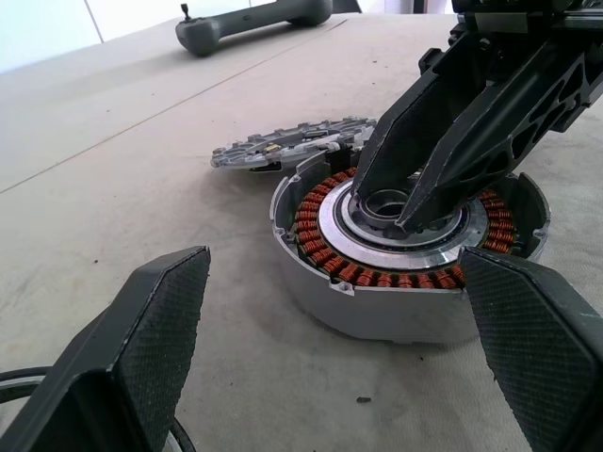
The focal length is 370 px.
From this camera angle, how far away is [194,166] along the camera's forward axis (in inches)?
8.84

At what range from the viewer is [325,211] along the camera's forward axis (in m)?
0.139

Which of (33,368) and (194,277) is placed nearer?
(194,277)

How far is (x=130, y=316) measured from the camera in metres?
0.063

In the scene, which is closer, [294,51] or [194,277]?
[194,277]

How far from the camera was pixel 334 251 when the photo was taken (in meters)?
0.125

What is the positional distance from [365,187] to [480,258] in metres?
0.056

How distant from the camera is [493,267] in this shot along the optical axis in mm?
84

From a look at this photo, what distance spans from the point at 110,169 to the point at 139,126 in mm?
69

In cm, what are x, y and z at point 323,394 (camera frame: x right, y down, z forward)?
(0.6, 4.8, 10.6)

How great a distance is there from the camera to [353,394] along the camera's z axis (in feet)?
0.344

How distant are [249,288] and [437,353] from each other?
7.0cm

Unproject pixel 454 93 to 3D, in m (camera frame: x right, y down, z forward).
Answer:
(0.059, -0.052, 0.141)

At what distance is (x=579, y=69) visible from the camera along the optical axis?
112 mm

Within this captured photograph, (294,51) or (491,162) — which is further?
(294,51)

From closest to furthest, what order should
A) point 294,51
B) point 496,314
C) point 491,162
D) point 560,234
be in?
point 496,314
point 491,162
point 560,234
point 294,51

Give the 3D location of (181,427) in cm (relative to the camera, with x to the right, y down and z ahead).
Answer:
(-3.3, 5.5, 10.0)

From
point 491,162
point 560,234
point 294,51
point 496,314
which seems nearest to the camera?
point 496,314

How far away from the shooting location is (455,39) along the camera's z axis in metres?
0.144

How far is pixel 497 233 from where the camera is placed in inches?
4.76

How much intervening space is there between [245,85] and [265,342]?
27.7 cm

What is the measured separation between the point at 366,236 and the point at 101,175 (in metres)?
0.188

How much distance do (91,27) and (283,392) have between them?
69.5 centimetres
